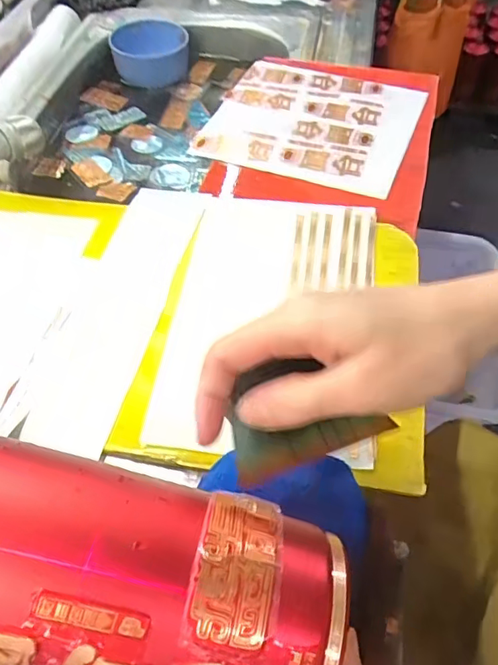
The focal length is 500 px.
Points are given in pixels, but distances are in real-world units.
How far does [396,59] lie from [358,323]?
98.5 centimetres

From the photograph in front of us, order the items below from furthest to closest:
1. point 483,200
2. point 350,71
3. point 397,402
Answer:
point 483,200 → point 350,71 → point 397,402

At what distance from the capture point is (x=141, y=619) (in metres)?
0.179

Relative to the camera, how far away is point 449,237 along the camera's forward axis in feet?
3.467

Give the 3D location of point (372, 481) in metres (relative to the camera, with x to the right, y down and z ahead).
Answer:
(0.078, 0.095, 0.321)

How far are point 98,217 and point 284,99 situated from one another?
0.276 metres

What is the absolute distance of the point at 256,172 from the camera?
0.515m

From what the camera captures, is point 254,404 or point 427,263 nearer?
point 254,404

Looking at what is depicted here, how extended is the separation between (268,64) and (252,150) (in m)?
0.183

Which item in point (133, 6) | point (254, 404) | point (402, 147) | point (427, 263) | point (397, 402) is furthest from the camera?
point (427, 263)

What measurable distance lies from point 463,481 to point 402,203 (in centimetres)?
25.1

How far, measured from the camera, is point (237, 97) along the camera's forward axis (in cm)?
60.1

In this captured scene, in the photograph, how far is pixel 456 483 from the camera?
0.402 metres

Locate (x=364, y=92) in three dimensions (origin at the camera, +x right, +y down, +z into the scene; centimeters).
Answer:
(13.8, -28.6, 60.1)

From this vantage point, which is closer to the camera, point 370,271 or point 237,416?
point 237,416

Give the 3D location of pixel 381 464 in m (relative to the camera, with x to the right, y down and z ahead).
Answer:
(0.085, 0.085, 0.324)

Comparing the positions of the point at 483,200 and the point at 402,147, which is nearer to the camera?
the point at 402,147

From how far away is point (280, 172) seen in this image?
0.519m

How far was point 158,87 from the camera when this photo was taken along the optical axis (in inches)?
29.71

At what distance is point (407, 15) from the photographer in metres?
0.878

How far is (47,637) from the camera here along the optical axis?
0.176 m

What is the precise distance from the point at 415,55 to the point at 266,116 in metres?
0.607

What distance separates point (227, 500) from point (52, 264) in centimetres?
31.6
